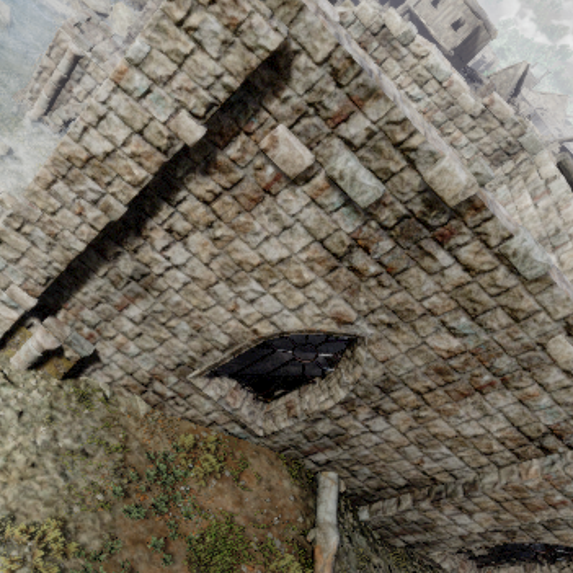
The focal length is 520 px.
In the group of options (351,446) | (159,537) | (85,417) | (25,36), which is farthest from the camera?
(25,36)

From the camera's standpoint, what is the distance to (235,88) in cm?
639

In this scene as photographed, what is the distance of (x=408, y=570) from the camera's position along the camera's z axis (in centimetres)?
1240

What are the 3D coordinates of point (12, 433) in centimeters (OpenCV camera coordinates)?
(-513, 275, 900)

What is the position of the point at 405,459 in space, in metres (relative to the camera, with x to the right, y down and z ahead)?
(2.22, 3.39, 10.83)

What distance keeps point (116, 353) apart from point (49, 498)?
9.39ft

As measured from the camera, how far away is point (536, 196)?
1566cm

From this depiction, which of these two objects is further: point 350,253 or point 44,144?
point 44,144

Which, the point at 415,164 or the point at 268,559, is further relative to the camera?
the point at 268,559

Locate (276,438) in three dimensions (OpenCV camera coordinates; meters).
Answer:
(-0.27, 3.12, 10.86)

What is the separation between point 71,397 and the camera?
33.2ft

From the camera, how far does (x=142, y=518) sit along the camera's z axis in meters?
8.83

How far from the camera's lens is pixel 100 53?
1555 cm

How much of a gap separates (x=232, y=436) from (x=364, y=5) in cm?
1169

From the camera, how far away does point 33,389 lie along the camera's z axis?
9.86m

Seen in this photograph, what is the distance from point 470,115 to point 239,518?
1290 cm

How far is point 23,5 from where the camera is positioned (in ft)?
70.9

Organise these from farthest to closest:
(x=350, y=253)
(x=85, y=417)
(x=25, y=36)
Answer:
(x=25, y=36) → (x=85, y=417) → (x=350, y=253)

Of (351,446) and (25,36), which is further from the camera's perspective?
(25,36)

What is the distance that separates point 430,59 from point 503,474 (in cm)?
1089

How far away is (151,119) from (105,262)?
291 cm

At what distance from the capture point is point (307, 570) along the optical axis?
9.68 meters

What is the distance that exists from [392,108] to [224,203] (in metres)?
2.56
